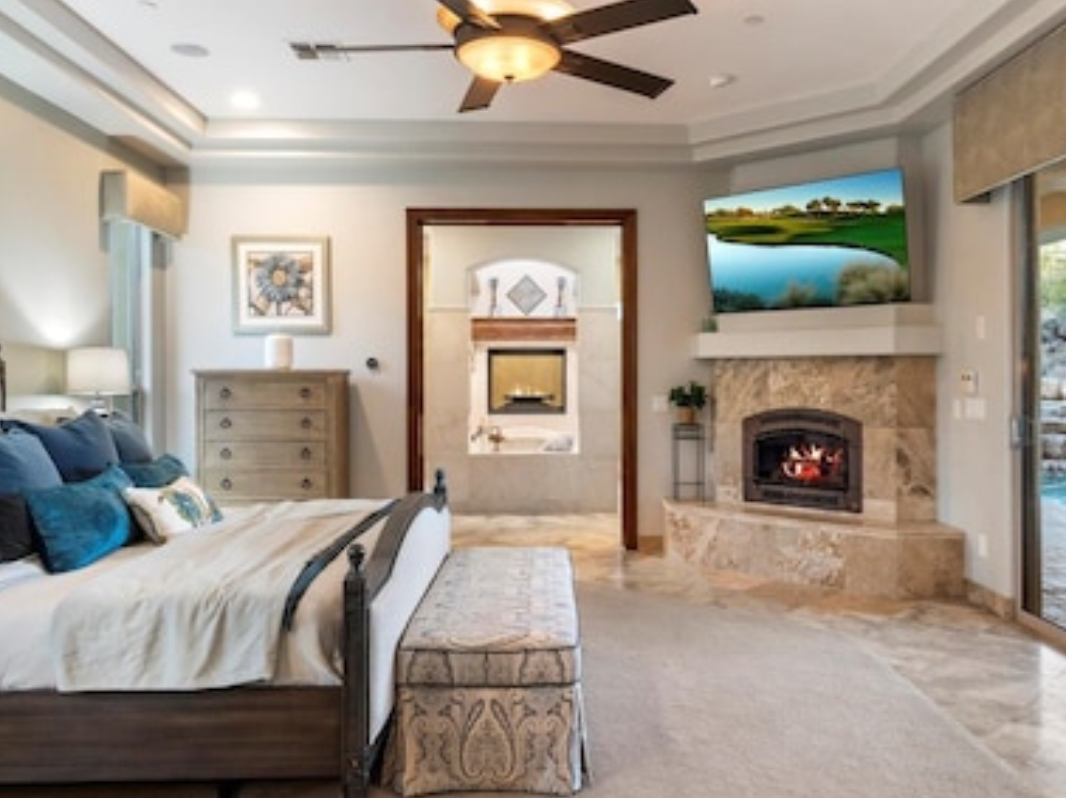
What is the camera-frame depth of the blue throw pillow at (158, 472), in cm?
363.1
